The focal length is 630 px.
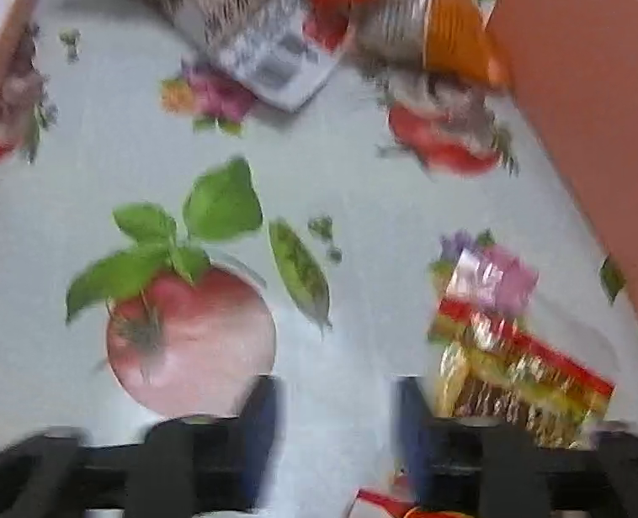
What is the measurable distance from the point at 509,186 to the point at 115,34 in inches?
9.65

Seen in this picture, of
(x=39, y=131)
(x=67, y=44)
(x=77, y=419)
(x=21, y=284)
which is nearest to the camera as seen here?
(x=77, y=419)

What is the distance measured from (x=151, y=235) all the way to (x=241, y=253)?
0.041m

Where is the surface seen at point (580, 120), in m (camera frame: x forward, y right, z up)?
(0.326, 0.146, 0.077)

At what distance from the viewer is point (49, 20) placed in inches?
13.43

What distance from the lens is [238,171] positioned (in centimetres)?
30.5

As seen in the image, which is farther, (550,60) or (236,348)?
(550,60)

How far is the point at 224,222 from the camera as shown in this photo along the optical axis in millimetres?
287

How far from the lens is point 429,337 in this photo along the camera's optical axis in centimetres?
27.4

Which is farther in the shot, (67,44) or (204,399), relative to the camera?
(67,44)

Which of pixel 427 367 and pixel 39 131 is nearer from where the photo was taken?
pixel 427 367

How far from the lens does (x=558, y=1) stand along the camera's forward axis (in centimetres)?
32.3

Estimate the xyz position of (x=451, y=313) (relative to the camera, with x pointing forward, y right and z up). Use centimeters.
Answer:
(28.2, 6.0, -2.5)

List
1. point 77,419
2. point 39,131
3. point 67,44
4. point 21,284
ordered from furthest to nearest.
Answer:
1. point 67,44
2. point 39,131
3. point 21,284
4. point 77,419

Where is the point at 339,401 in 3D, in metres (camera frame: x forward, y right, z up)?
(0.250, 0.008, -0.057)

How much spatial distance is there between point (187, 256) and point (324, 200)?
7.4cm

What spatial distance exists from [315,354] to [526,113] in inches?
8.56

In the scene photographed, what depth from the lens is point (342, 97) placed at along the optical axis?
1.151ft

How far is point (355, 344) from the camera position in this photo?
266 millimetres

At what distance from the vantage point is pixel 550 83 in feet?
1.131

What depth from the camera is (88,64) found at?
328mm

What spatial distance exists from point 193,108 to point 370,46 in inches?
4.62

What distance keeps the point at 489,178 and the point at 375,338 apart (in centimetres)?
12.4
